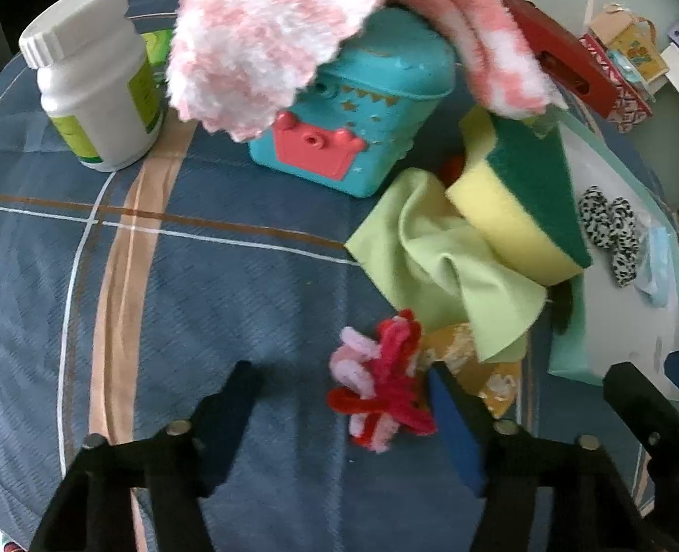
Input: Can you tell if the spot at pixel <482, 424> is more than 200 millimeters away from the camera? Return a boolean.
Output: False
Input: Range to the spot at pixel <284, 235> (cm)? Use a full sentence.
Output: The camera is separated from the spot at pixel <284, 235> by 12.1 centimeters.
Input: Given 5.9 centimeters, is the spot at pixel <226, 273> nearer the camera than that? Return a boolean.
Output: False
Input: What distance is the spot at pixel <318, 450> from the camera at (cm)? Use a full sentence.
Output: The distance from the camera to the spot at pixel <318, 450> is 9.8 centimeters.
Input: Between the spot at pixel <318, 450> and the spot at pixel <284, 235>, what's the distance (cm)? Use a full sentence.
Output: The straight-line distance between the spot at pixel <318, 450> and the spot at pixel <284, 235> is 8.3 centimeters.
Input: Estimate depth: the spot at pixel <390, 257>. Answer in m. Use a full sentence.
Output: The range from the camera to the spot at pixel <390, 257> is 0.121 meters.
